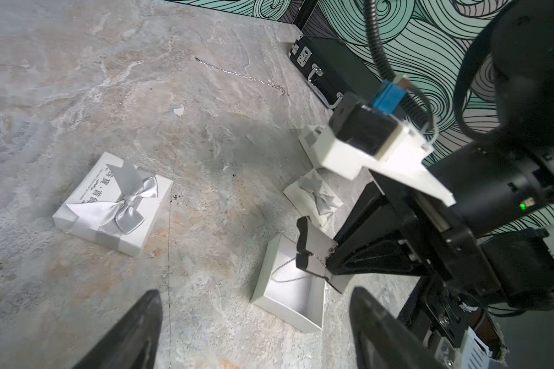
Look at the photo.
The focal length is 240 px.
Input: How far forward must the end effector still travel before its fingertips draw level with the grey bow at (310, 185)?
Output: 24.6 cm
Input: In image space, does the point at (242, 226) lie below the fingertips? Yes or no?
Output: No
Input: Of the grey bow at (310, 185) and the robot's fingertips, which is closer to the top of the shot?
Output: The grey bow at (310, 185)
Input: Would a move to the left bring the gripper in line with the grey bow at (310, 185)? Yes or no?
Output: No
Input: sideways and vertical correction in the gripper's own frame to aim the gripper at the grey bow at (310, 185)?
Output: Right 8.4 cm; down 10.7 cm
